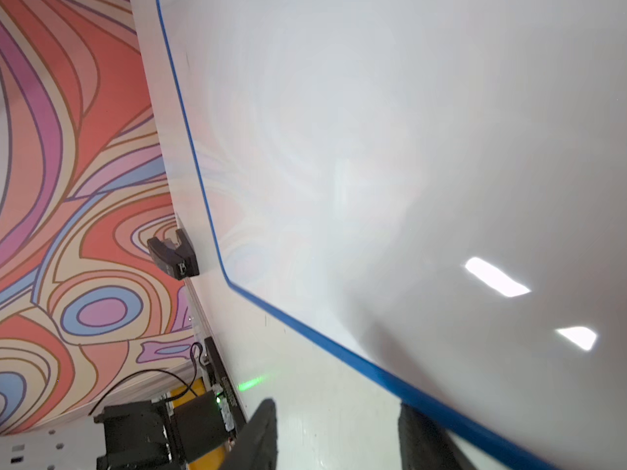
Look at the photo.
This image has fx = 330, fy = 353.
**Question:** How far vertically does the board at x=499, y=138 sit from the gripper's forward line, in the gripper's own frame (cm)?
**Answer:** up: 7.6 centimeters

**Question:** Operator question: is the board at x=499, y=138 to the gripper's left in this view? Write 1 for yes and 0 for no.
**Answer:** 0

